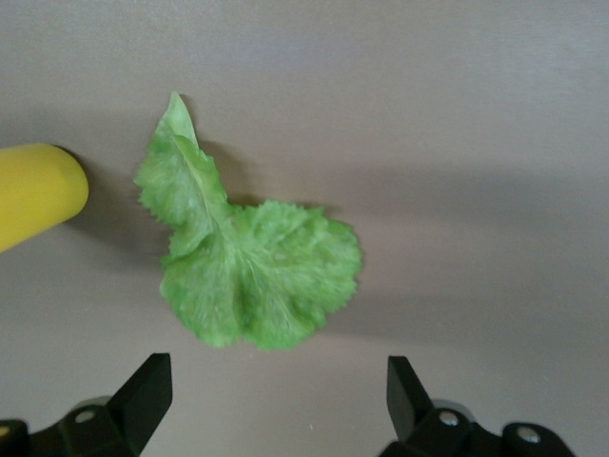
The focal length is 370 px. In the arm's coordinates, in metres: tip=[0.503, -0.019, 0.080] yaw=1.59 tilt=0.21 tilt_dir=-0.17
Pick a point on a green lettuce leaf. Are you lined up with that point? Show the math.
Green lettuce leaf: pixel (252, 272)
Where the gripper would land: (293, 287)
Gap right in the image ≈ -0.026 m
Gap up in the image ≈ 0.011 m
Image right, in the arm's axes = (cos(yaw), sin(yaw)) = (cos(1.59), sin(1.59)) = (-0.019, 1.000)
Image up, in the arm's axes = (-sin(yaw), cos(yaw)) = (-1.000, -0.019)
Move = gap right × image right + gap up × image up = -0.026 × (-0.019, 1.000) + 0.011 × (-1.000, -0.019) = (-0.011, -0.026) m
Target = tip + move = (0.503, -0.019) + (-0.011, -0.026) = (0.492, -0.045) m
Length of the move = √((-0.011)² + (-0.026)²) = 0.028 m
Lined up (within 0.02 m)? 0.028 ≥ 0.02, so no
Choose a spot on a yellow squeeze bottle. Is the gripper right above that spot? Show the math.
Yellow squeeze bottle: pixel (33, 189)
Where the gripper would land: (293, 287)
Gap right in the image ≈ -0.127 m
Gap up in the image ≈ 0.071 m
Image right, in the arm's axes = (cos(yaw), sin(yaw)) = (cos(1.59), sin(1.59)) = (-0.019, 1.000)
Image up, in the arm's axes = (-sin(yaw), cos(yaw)) = (-1.000, -0.019)
Move = gap right × image right + gap up × image up = -0.127 × (-0.019, 1.000) + 0.071 × (-1.000, -0.019) = (-0.069, -0.128) m
Target = tip + move = (0.503, -0.019) + (-0.069, -0.128) = (0.434, -0.147) m
Length of the move = √((-0.069)² + (-0.128)²) = 0.145 m
Lined up (within 0.02 m)? 0.145 ≥ 0.02, so no
